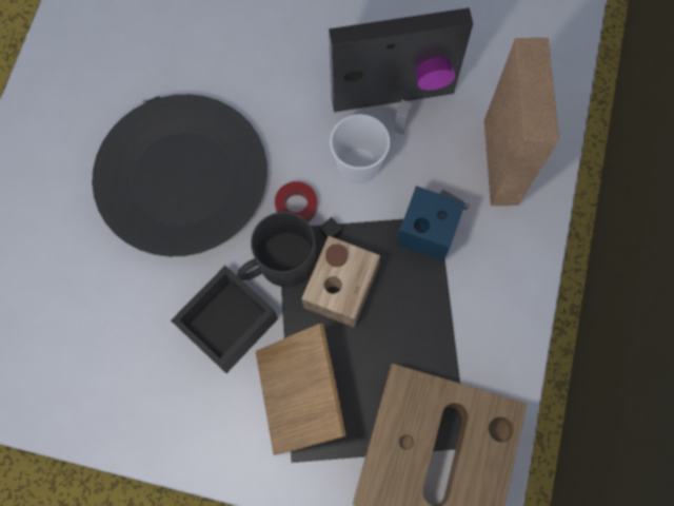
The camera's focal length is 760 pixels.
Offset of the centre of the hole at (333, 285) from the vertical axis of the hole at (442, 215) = 0.170 m
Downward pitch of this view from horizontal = 73 degrees
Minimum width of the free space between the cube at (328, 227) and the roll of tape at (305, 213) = 0.021 m
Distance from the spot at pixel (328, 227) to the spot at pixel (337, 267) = 0.074 m
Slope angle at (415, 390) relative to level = 0 degrees
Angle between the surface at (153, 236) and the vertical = 67 degrees
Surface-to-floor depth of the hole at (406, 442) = 0.015 m
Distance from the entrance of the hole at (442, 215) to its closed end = 0.010 m
